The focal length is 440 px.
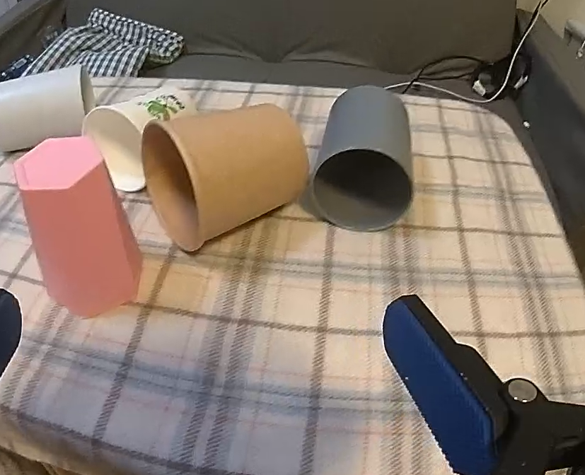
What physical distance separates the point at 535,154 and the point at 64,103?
805 mm

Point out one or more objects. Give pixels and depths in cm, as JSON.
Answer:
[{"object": "plaid table", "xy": [276, 330], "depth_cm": 25.2}, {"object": "pink hexagonal cup", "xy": [78, 231], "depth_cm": 20.5}]

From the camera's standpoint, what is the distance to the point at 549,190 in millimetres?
690

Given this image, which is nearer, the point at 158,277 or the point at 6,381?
the point at 6,381

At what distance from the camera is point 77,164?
0.199 metres

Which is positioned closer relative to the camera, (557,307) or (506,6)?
(557,307)

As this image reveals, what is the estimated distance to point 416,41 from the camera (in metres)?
0.903

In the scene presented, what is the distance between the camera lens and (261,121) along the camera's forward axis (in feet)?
0.894

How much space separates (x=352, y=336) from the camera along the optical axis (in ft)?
0.825

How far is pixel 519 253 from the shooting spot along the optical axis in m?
0.302

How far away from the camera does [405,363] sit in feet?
0.337

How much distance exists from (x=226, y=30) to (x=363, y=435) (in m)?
0.961

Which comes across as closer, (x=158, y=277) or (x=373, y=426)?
(x=373, y=426)

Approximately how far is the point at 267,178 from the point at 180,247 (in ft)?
0.251

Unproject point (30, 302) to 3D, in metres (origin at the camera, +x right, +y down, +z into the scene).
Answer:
(-0.166, 0.048, 0.244)

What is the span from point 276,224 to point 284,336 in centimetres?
9.3

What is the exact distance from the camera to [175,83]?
456 mm

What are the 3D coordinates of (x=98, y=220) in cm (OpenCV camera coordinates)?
(-10.0, -0.7, 21.1)
